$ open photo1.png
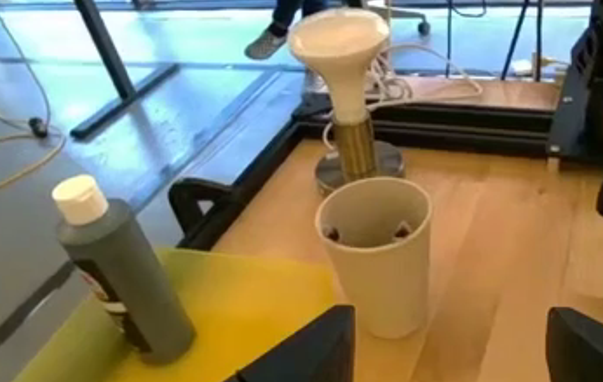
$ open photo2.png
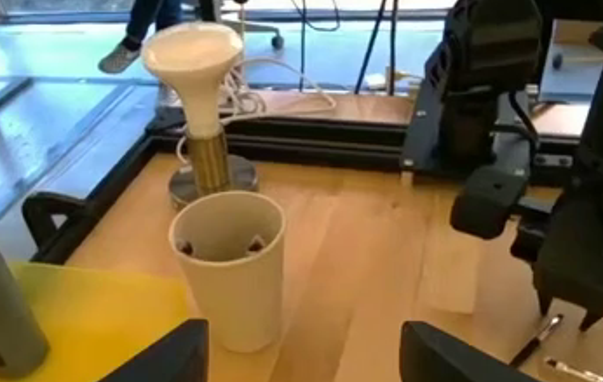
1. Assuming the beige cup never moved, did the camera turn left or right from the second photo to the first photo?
left
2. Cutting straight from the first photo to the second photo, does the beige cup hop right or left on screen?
left
